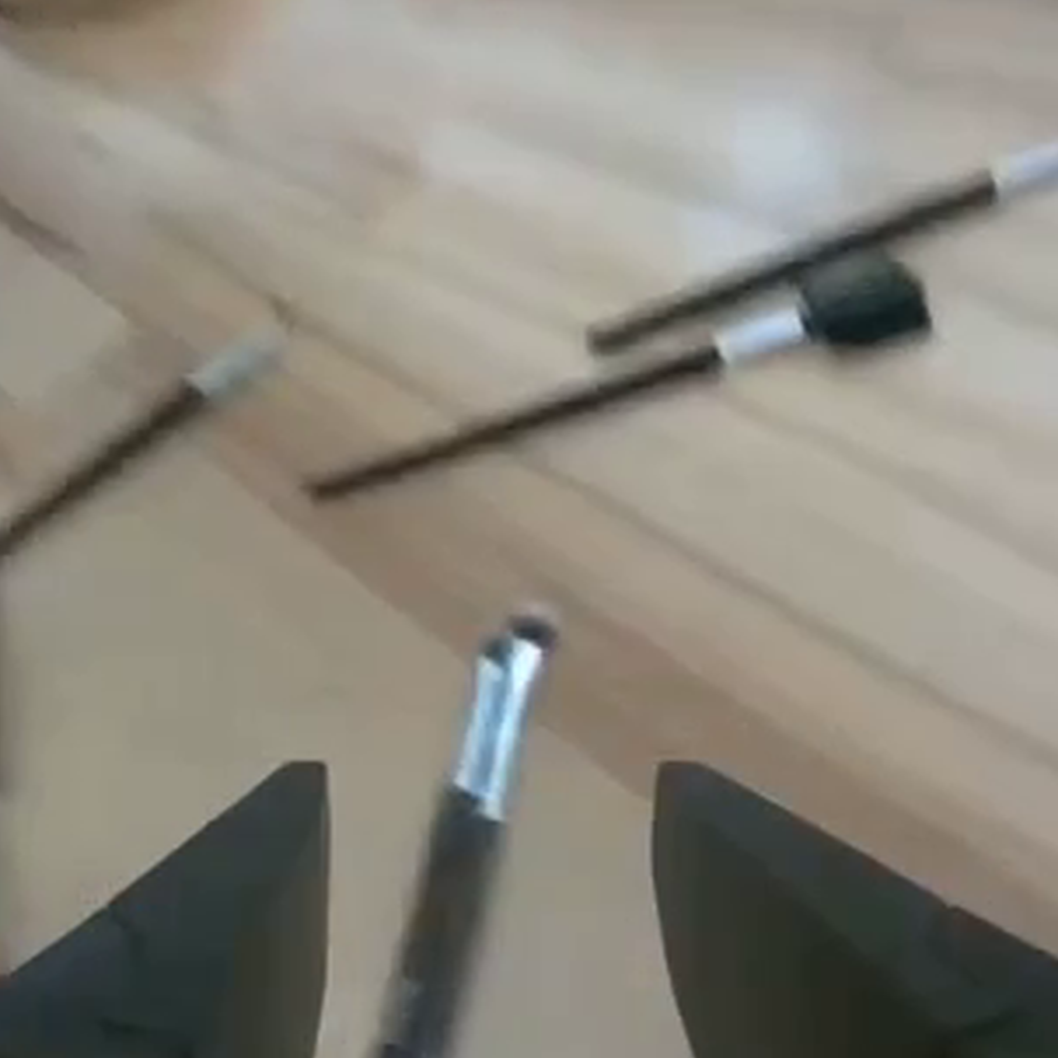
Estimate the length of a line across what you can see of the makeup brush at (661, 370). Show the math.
True size ≈ 15.2 cm
Opposite edges: (308, 489), (918, 285)
Size in the image = √((918 − 308)² + (489 − 285)²) = 643 px
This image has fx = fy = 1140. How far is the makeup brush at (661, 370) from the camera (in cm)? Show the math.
Depth = focal length × true size ÷ size in the image = 1140 × 15.2 ÷ 643 = 26.9 cm
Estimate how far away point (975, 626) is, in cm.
21.8
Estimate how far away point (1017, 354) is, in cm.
25.1
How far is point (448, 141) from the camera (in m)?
0.354
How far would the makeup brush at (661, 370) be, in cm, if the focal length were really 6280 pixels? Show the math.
Depth = focal length × true size ÷ size in the image = 6280 × 15.2 ÷ 643 = 148.5 cm
